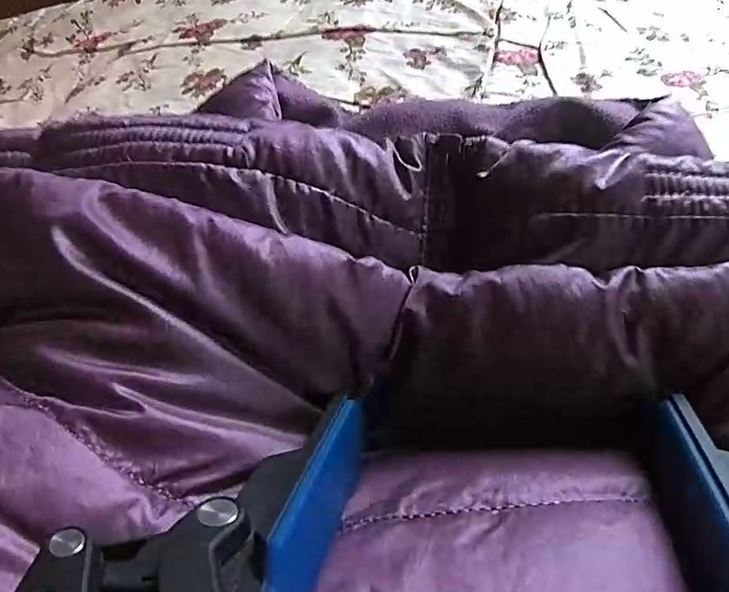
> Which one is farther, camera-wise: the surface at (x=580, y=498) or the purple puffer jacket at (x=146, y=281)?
The purple puffer jacket at (x=146, y=281)
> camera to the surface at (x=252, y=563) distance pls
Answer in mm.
73 mm
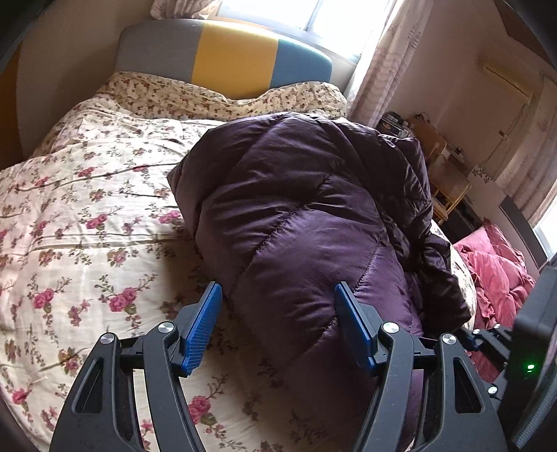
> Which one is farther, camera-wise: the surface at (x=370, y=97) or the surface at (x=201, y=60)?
The surface at (x=370, y=97)
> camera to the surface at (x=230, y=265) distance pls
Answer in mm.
136 mm
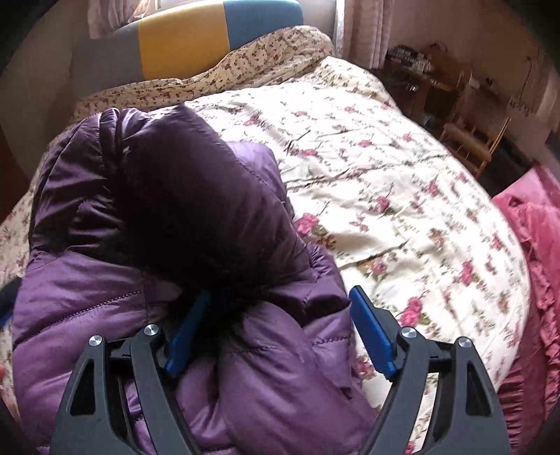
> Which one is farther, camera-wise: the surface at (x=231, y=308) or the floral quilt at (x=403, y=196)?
The floral quilt at (x=403, y=196)
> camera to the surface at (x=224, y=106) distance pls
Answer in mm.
322 mm
